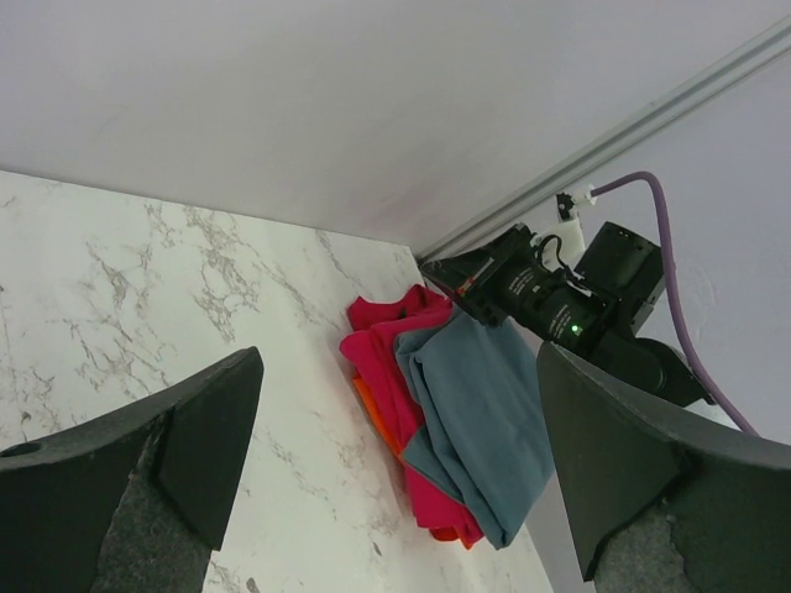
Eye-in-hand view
Sideways move to line up with the blue-grey cloth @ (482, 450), please. Report lengths in centimetres.

Roughly 7.4cm to the right.

would 6cm of forward travel leave the gripper short of the blue-grey cloth
Reply YES or NO.

YES

